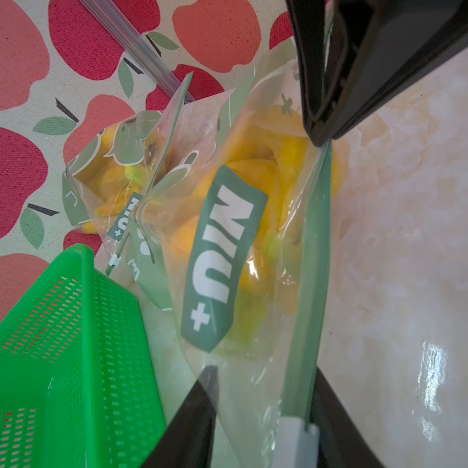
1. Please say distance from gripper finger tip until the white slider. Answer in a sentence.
The distance separating the white slider from the fingertips is 36 mm.
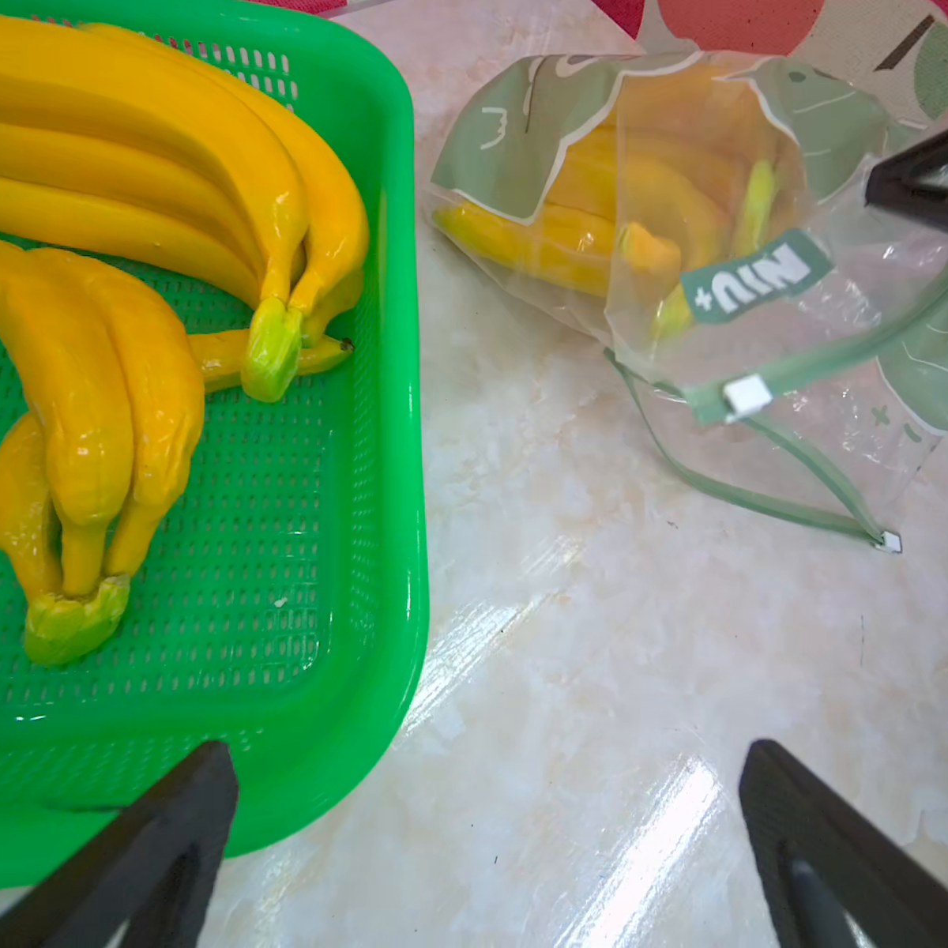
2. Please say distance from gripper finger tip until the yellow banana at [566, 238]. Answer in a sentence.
The distance separating the yellow banana at [566, 238] from the fingertips is 274 mm.
